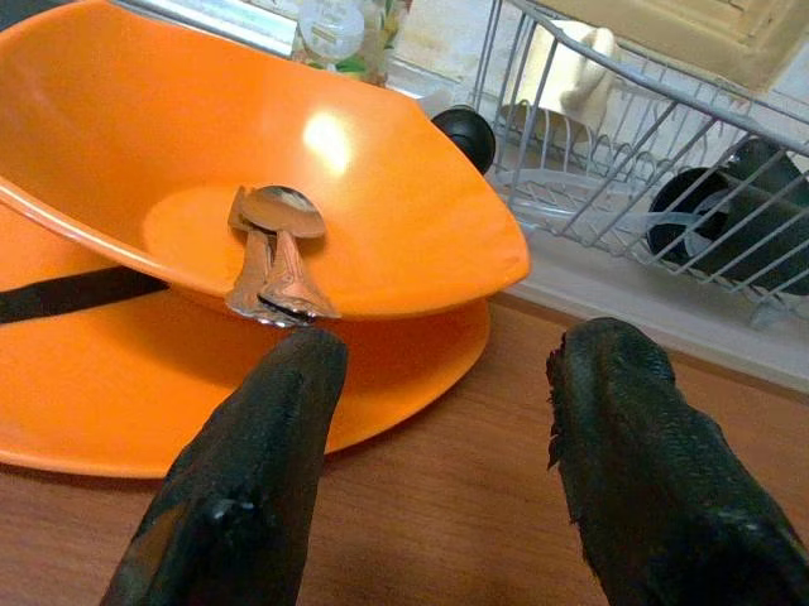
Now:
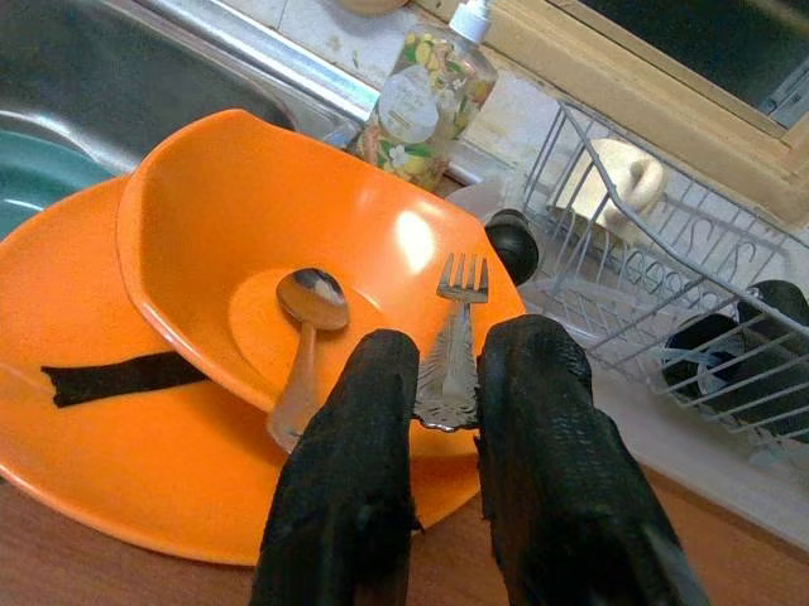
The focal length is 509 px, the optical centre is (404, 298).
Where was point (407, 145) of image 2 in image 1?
[337, 62]
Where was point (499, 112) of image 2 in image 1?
[436, 23]
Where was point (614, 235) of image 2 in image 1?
[575, 122]
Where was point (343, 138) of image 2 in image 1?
hidden
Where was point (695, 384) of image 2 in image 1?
[681, 247]
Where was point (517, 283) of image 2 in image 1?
[479, 168]
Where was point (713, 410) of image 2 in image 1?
[704, 274]
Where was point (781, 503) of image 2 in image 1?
[790, 353]
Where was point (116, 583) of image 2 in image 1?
[33, 517]
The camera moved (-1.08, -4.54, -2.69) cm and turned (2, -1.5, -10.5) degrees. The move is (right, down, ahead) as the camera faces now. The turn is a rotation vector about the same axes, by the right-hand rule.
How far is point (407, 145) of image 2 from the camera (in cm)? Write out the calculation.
Match in image 1: (337, 62)
Lens distortion: small
Without the rotation = (337, 62) rotated by (-2, 1.5, 10.5) degrees = (393, 77)
Parallax in y = 77 - 145 = -68 px
Pixels from centre = 77 - 298 = -221 px
Depth = (focal length * move down - pixels from centre * move ahead) / parallax = (509 * (-4.54) - (-221) * (-2.69)) / (-68) = (-2310.86 - 594.49) / (-68) = -2905.35 / (-68) = 42.7 cm
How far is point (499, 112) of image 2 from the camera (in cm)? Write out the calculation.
Match in image 1: (436, 23)
Lens distortion: small
Without the rotation = (436, 23) rotated by (-2, 1.5, 10.5) degrees = (496, 56)
Parallax in y = 56 - 112 = -56 px
Pixels from centre = 56 - 298 = -242 px
Depth = (focal length * move down - pixels from centre * move ahead) / parallax = (509 * (-4.54) - (-242) * (-2.69)) / (-56) = (-2310.86 - 650.98) / (-56) = -2961.84 / (-56) = 52.9 cm
